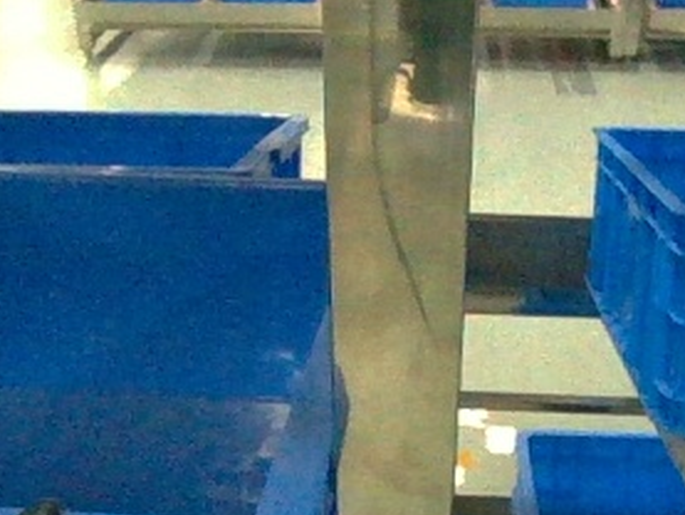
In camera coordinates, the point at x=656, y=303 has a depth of 73.2 centimeters.
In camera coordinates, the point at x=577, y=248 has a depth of 108.6 centimeters.
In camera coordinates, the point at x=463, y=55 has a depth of 24.5 centimeters.
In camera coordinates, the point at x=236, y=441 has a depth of 69.7 centimeters.
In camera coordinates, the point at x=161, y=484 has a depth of 65.1 centimeters.
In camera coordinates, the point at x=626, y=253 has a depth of 84.6 centimeters.
